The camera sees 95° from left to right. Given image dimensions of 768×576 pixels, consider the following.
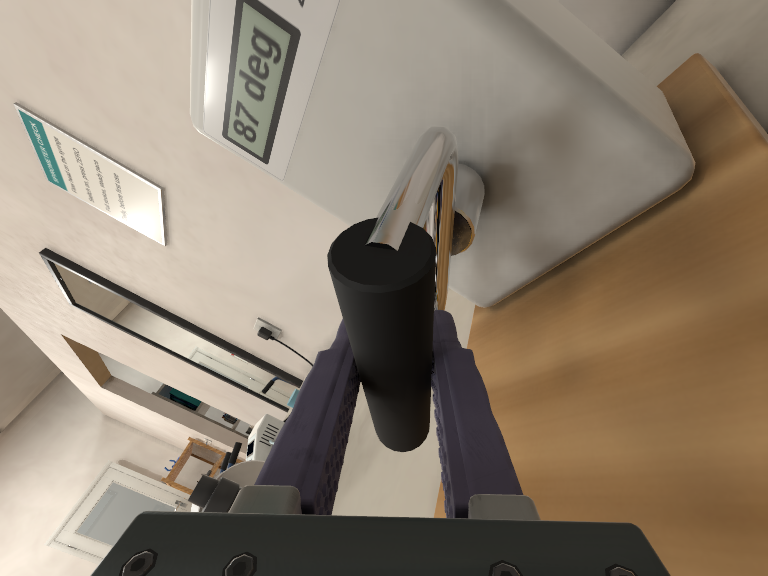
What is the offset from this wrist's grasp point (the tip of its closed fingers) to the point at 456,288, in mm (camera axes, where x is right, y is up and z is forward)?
(49, 18, 102)

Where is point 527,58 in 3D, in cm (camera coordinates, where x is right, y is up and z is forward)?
(6.1, 9.8, 15.0)

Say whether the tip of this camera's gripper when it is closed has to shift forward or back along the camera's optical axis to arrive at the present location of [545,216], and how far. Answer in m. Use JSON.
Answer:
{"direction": "forward", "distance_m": 0.034}

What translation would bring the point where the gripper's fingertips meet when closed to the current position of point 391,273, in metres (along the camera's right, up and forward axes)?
(-0.005, 0.022, -0.084)

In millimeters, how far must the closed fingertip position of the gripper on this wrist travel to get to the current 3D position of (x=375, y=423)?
44

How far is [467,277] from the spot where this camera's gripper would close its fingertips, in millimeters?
108

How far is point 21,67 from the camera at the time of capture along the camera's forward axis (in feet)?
2.10

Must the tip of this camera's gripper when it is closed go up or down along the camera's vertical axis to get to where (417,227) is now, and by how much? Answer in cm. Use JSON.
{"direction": "up", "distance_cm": 3.5}

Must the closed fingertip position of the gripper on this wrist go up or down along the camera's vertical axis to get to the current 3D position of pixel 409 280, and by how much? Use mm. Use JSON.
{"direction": "up", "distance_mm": 20}

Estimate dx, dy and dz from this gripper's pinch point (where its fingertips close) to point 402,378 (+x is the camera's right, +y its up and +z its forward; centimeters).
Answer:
(-0.1, -1.1, -5.4)

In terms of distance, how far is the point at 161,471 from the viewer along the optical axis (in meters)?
4.66

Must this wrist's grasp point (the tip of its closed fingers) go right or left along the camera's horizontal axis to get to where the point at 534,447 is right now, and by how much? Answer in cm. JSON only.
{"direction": "right", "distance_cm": 6.7}

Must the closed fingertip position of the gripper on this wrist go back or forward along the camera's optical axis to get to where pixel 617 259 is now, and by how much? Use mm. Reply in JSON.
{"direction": "forward", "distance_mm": 22}

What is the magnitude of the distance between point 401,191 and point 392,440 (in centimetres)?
11.1

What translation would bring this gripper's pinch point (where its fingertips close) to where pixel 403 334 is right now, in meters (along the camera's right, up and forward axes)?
(-0.001, 0.006, -0.073)

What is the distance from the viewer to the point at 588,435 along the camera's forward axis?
0.15 meters

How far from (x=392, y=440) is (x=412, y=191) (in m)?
0.11

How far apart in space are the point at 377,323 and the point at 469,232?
0.342 feet

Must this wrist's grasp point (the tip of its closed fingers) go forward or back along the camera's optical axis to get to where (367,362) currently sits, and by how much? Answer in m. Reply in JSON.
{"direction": "back", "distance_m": 0.058}

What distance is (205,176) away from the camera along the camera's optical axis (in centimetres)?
70.1
